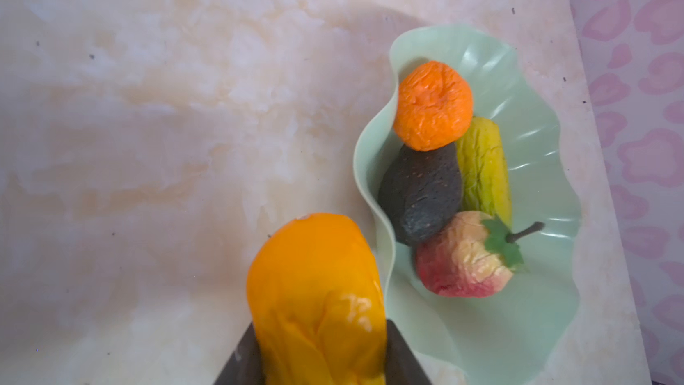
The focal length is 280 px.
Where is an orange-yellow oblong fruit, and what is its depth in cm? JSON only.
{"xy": [314, 286], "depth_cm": 7.6}
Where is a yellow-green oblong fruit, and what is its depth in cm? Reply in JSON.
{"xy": [481, 152], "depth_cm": 21.2}
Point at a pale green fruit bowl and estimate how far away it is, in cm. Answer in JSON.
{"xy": [497, 335], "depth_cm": 19.4}
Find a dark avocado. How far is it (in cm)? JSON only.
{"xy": [420, 192], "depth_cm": 17.1}
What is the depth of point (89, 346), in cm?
12.3
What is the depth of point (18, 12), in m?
0.128
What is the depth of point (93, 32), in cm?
14.1
